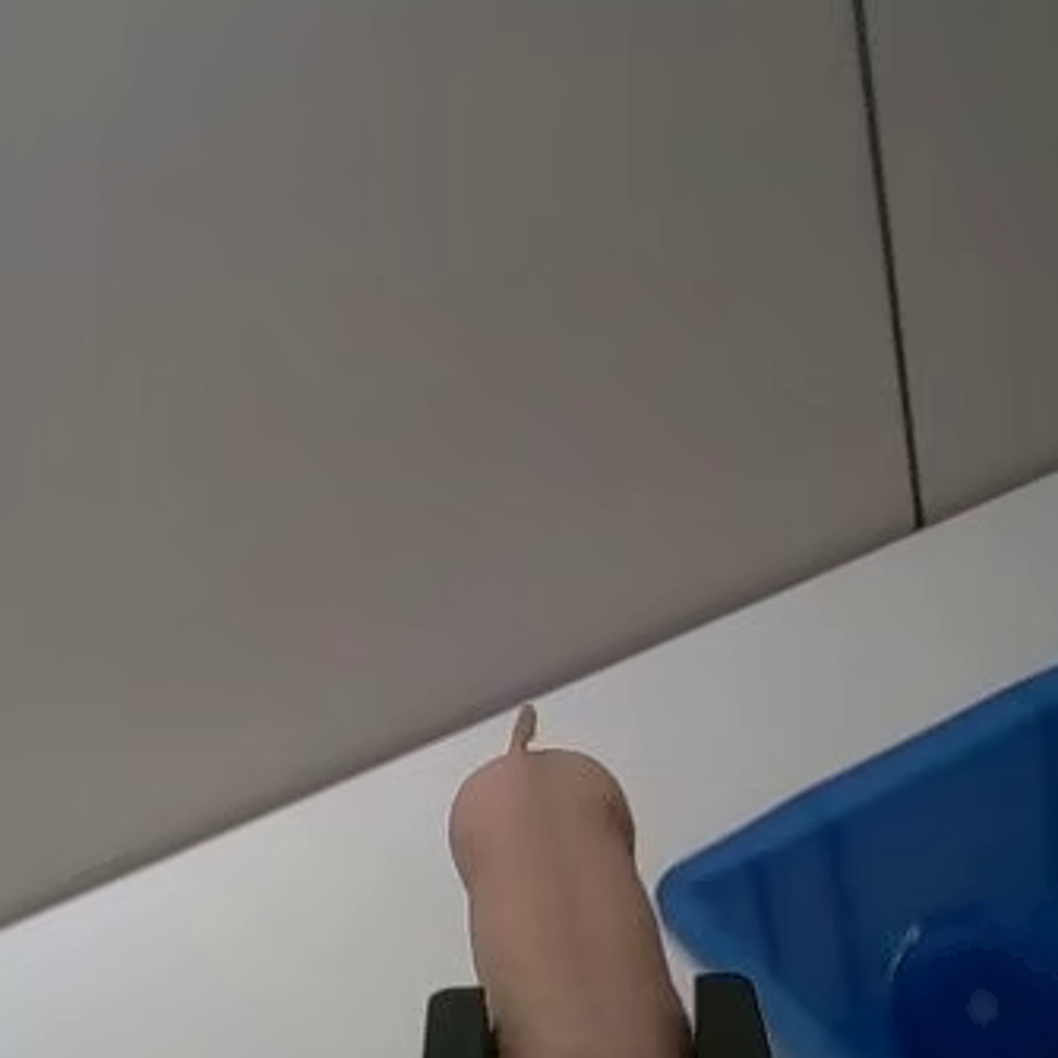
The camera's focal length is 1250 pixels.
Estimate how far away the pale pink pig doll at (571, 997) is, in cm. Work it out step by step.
Real span ≈ 2.4 cm
Opposite edges: (492, 1007), (670, 985)
Span in the image = √((670 - 492)² + (1007 - 985)²) = 179 px
Depth = focal length × real span / span in the image = 1250 × 2.4 / 179 = 16.8 cm
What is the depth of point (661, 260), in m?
0.510
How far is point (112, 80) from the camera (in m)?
0.410
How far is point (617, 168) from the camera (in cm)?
49.1
